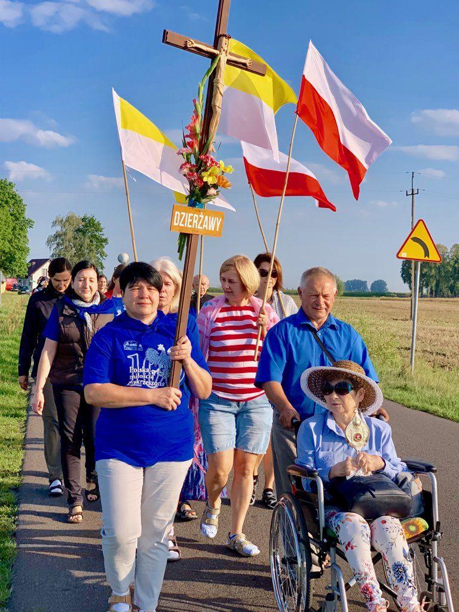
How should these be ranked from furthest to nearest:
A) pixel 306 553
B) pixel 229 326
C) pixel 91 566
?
pixel 229 326
pixel 91 566
pixel 306 553

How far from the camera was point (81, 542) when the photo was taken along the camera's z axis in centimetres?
451

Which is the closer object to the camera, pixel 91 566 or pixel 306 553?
pixel 306 553

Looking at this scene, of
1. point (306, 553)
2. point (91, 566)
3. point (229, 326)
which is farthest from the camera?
point (229, 326)

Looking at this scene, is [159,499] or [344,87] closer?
[159,499]

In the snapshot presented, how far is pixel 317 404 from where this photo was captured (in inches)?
159

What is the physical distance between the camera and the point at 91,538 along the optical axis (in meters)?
4.60

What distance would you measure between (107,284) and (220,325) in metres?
6.49

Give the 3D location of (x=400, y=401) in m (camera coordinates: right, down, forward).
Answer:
(2.62, 1.46, 9.89)

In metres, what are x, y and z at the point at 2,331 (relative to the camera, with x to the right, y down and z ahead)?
(-7.60, 0.87, 21.67)

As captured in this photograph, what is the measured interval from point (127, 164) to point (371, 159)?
8.75 ft

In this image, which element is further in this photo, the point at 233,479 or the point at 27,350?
the point at 27,350

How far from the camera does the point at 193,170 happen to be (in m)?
3.51

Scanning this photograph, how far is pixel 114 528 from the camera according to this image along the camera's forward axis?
124 inches

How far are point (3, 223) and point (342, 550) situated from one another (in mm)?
63123

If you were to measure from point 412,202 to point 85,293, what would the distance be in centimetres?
4339

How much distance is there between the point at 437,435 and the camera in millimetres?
7527

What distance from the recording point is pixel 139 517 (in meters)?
3.25

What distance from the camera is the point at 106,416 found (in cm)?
329

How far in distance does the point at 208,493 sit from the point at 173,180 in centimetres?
240

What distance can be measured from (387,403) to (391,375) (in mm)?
2623

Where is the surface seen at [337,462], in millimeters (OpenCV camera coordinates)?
(591, 852, 3525)

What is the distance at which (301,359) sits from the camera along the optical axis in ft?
13.5
